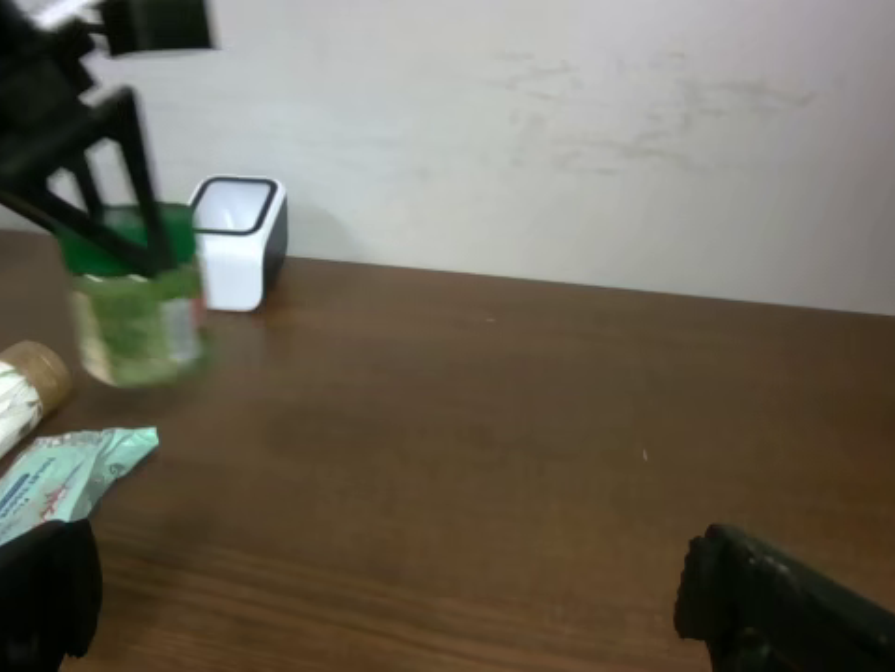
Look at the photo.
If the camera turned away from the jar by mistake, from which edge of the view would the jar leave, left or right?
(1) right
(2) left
2

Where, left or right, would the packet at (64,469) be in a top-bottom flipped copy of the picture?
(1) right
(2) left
2

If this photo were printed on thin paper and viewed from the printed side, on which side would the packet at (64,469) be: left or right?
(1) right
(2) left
2

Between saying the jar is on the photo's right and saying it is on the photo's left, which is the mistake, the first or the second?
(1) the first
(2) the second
1

